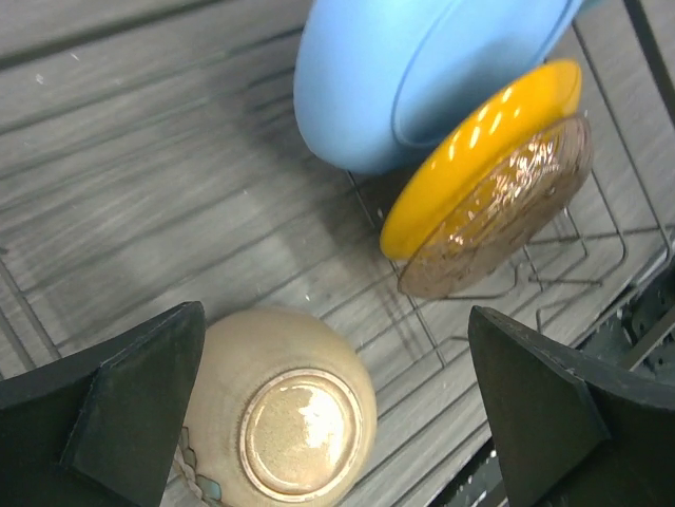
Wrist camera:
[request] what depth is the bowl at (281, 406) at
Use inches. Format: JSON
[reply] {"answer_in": 8.0}
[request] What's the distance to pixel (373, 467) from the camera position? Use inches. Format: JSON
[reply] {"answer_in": 12.2}
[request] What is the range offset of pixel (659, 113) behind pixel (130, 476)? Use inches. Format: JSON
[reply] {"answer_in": 14.5}
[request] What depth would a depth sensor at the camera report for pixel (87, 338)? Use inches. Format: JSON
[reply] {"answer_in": 9.8}
